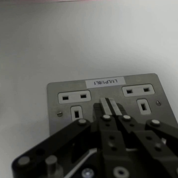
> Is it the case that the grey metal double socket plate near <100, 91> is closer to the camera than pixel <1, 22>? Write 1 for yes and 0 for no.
1
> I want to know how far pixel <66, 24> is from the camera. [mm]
265mm
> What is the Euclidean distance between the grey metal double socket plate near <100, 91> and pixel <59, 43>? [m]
0.096m
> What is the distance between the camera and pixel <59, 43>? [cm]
24.5cm
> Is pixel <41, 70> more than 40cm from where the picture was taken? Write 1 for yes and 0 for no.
0
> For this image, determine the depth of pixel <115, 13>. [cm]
28.6cm
